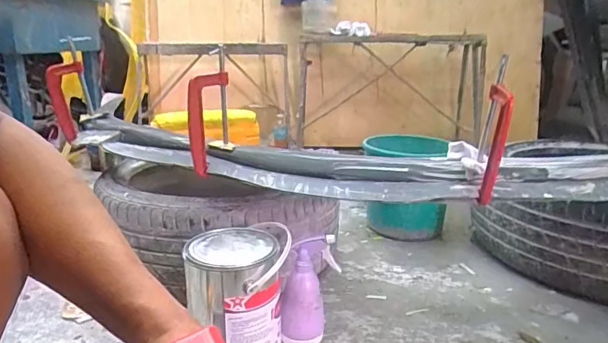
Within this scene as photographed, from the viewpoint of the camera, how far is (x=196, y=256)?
0.768 m

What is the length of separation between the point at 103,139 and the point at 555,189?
96.9 cm

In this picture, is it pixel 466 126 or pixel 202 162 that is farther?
pixel 466 126

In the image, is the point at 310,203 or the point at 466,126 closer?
the point at 310,203

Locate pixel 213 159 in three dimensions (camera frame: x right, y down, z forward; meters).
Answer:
(-0.184, -0.025, 0.947)

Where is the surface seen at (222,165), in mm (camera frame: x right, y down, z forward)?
(-163, -12, 933)

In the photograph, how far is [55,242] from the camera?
322mm

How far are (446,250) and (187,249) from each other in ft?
2.651

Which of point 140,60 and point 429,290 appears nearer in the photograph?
point 429,290

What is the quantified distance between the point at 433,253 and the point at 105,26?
6.639 ft

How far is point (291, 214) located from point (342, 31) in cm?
151.8

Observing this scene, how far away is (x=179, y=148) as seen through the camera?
3.285 feet

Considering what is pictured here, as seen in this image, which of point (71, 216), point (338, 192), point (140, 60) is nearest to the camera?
point (71, 216)

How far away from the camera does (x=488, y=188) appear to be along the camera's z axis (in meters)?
0.794

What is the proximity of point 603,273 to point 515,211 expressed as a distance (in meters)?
0.225

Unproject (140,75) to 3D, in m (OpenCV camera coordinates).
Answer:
(-0.844, -0.492, 2.390)

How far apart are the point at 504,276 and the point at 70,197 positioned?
107.3 cm

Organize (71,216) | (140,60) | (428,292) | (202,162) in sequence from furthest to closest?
(140,60) → (428,292) → (202,162) → (71,216)

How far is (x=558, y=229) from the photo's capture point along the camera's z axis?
104.3 centimetres

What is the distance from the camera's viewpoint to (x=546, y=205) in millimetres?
1055

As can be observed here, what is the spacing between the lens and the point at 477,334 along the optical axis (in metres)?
0.918

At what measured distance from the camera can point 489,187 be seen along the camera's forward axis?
0.792 meters

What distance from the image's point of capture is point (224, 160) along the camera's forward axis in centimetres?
94.2
